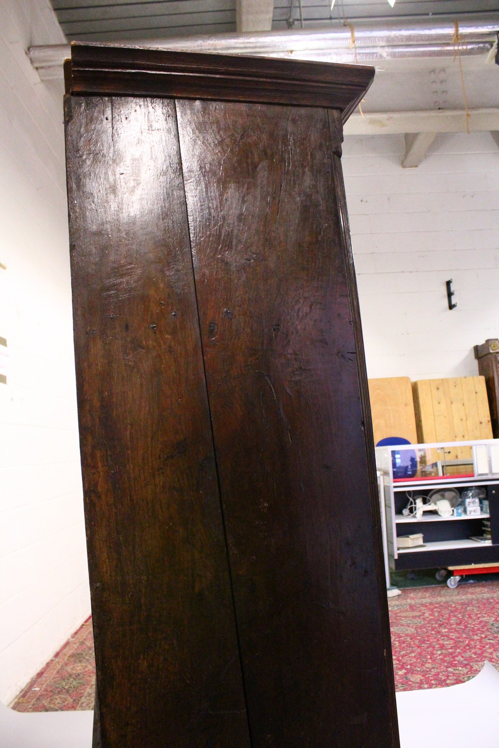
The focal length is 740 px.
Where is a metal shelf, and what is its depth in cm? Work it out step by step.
Pixel: (437, 518)
Endpoints: (395, 519), (489, 516)
Size in the image = √((489 - 395)² + (519 - 516)²) = 94 px
Physical size ≈ 63.0 cm
Depth = focal length × physical size / size in the image = 740 × 63.0 / 94 = 496.0 cm
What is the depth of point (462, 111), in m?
5.69
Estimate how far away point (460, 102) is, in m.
5.64
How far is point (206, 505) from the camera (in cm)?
200.8
